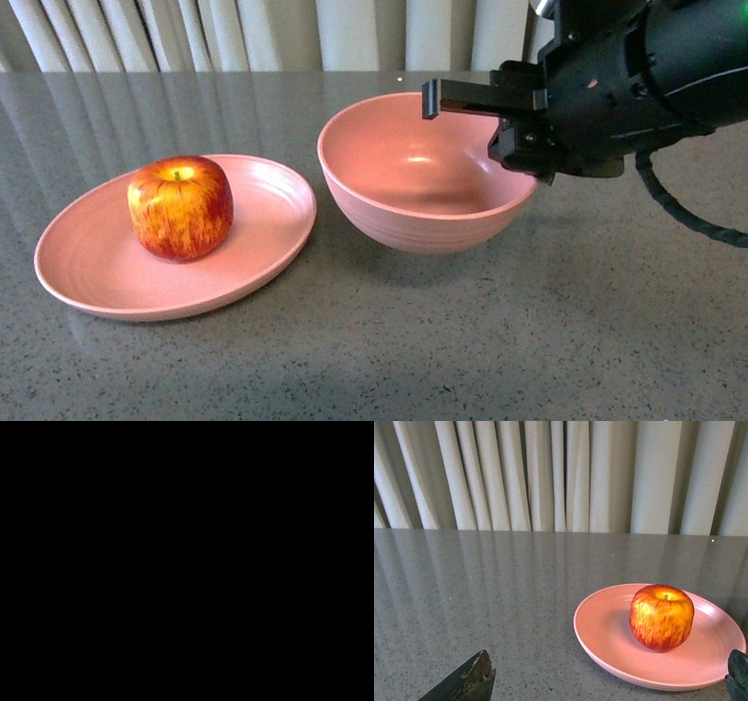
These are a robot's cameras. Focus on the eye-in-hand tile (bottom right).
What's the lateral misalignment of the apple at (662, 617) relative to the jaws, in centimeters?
Just about 7.7 centimetres right.

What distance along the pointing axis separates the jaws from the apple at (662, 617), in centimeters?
The apple at (662, 617) is 16.1 centimetres ahead.

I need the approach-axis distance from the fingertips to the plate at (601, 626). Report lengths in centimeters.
21.4 centimetres more.

